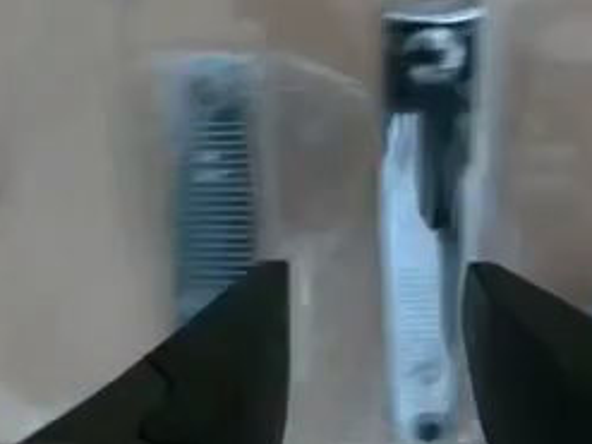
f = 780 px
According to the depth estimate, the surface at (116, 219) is 14.1 centimeters from the camera.
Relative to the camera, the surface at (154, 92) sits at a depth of 13.3 centimeters.
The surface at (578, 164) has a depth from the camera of 13.8 centimeters.
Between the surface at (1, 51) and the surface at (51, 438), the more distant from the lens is the surface at (1, 51).
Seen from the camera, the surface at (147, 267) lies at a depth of 14.4 centimeters.
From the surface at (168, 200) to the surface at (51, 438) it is 7.8 centimeters.
